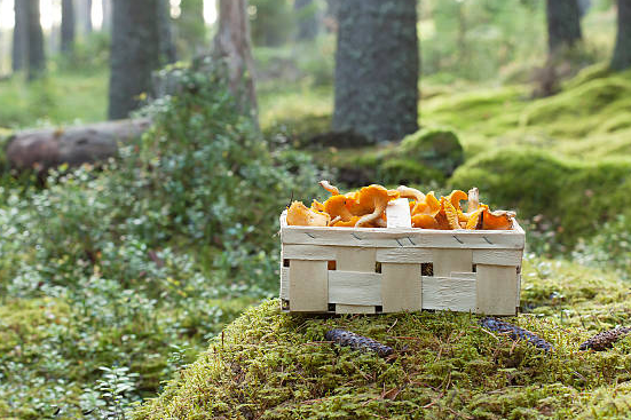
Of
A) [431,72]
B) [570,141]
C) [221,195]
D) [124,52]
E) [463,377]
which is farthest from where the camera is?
[431,72]

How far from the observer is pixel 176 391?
2.42m

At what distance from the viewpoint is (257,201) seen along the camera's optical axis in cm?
539

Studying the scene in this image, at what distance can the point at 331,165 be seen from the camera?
21.4ft

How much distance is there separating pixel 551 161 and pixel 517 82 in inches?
265

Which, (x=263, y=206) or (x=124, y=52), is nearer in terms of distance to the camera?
(x=263, y=206)

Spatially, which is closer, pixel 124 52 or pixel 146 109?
pixel 146 109

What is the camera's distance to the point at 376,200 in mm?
2457

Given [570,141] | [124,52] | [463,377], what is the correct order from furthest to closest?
[124,52]
[570,141]
[463,377]

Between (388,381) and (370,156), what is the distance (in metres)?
4.71

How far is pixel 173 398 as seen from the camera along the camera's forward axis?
229 centimetres

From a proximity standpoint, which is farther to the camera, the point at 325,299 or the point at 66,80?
the point at 66,80

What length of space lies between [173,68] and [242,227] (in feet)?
8.23

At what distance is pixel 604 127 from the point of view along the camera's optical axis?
7.58 meters

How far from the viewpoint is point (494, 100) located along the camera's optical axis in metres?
10.1

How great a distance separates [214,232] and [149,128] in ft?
4.95

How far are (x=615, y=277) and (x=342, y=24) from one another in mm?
4803

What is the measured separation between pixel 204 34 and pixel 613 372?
18.9 meters

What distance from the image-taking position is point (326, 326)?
7.57 ft

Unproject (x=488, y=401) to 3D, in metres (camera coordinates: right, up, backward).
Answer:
(0.52, -0.57, -1.88)

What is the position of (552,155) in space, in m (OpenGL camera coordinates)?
(2.37, 0.55, -6.25)

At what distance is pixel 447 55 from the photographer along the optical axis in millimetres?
16536

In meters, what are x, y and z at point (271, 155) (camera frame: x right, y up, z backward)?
(-0.41, 0.51, -5.82)
